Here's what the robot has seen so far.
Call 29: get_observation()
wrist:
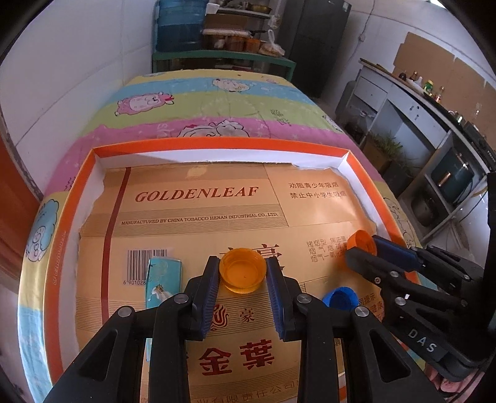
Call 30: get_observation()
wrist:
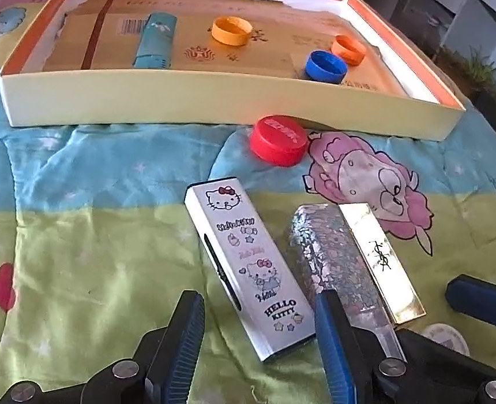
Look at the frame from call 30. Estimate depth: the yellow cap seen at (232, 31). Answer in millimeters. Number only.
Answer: 261
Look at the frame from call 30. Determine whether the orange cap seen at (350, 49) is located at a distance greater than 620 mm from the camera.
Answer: no
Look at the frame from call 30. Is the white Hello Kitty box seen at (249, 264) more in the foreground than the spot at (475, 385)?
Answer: no
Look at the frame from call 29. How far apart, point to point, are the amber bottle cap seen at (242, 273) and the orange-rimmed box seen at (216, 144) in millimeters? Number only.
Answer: 124
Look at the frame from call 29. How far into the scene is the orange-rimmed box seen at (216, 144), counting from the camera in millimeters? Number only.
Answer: 179
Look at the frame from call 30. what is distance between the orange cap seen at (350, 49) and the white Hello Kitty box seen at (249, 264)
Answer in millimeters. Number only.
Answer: 241
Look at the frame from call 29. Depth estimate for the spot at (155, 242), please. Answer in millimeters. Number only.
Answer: 131
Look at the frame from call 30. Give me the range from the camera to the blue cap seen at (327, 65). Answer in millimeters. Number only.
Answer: 259
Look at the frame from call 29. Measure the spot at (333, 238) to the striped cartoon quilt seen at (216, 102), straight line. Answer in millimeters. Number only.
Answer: 289
